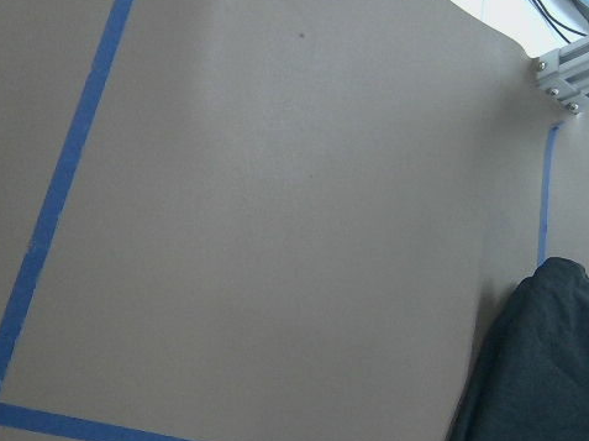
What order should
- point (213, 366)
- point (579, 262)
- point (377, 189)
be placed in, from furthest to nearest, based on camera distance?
point (579, 262)
point (377, 189)
point (213, 366)

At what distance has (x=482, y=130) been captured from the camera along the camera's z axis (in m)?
0.504

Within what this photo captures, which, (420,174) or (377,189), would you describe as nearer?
(377,189)

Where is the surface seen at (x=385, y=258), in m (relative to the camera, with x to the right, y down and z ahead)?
(0.065, 0.027, 0.411)

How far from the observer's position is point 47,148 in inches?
11.72

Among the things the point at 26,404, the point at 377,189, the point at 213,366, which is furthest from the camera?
the point at 377,189

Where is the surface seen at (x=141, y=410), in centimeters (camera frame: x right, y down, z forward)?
(-8.1, 10.0, 29.5)

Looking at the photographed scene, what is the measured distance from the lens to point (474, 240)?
468 millimetres

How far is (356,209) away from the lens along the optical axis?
406 mm

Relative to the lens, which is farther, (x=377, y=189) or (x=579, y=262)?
(x=579, y=262)

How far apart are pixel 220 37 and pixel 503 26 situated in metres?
0.503

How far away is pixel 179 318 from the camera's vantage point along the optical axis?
1.043ft

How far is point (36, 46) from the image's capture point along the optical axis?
306mm

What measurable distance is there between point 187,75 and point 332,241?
0.465 feet

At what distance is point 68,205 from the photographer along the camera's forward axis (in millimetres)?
297

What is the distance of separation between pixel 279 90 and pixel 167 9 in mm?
88

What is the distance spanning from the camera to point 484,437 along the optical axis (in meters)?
0.416

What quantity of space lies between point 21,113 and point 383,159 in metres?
0.248

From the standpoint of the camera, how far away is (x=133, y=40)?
339mm

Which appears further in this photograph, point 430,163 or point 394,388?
point 430,163

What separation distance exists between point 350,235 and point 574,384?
10.08 inches

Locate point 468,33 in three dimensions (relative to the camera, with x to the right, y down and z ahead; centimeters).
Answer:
(15.2, -16.2, 52.0)

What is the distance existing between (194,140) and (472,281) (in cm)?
24.7
